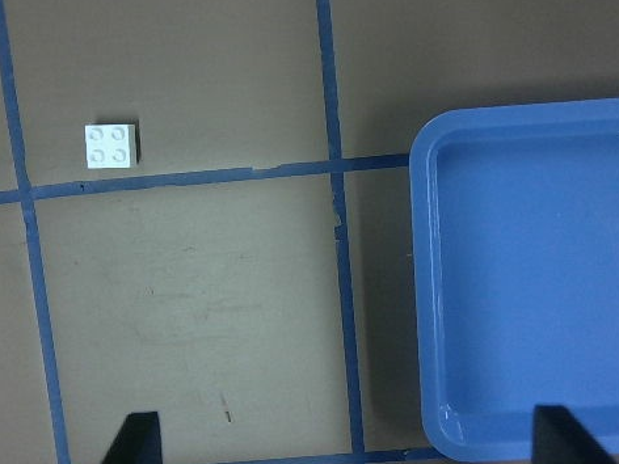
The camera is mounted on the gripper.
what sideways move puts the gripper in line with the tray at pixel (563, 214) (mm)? Close to 189 mm right.
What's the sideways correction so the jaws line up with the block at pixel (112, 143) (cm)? 14.9 cm left, approximately.
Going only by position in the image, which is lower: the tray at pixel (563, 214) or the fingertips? The fingertips are lower in the image.
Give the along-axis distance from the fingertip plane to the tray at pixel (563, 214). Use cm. Roughly 30.7 cm.
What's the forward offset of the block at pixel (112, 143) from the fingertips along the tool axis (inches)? Approx. 11.7 in.
